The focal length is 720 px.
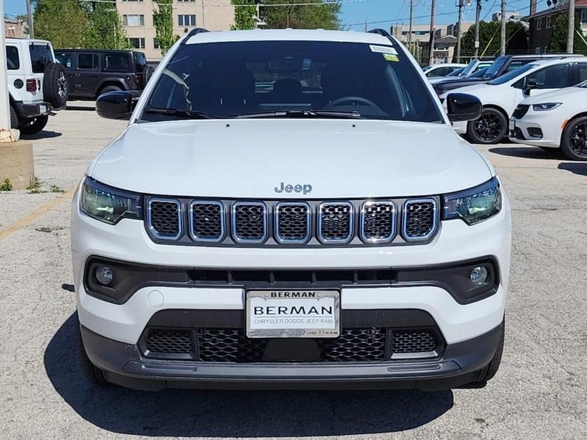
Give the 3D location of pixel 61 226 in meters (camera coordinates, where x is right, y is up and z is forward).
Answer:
(-2.20, -0.06, 6.85)

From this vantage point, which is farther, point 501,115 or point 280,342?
point 501,115

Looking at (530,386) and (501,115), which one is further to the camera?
(501,115)

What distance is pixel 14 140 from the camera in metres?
8.95

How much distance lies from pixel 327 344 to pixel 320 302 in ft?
0.64

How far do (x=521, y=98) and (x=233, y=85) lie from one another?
36.0ft

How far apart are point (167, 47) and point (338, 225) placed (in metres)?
75.8

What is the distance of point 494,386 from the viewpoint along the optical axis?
3.53 metres

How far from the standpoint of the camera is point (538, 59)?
17.7 metres

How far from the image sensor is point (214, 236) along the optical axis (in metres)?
2.68

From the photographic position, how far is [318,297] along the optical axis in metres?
2.65

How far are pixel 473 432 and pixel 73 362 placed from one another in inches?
80.8

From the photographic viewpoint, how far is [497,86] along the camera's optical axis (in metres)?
14.1

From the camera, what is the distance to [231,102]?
402 cm

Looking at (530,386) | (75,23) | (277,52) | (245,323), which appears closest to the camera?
(245,323)

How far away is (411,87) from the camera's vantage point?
421cm

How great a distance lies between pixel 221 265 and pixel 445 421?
51.8 inches

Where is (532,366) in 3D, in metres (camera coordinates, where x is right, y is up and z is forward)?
(1.25, -0.76, 3.76)

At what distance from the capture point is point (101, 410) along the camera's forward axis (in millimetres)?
3268

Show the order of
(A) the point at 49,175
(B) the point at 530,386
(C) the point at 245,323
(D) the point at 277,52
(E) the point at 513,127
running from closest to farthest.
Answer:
(C) the point at 245,323, (B) the point at 530,386, (D) the point at 277,52, (A) the point at 49,175, (E) the point at 513,127

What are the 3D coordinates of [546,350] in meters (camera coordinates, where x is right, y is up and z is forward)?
(1.39, -0.72, 3.98)

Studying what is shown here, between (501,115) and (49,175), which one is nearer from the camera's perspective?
(49,175)

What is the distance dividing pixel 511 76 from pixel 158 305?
1321 cm
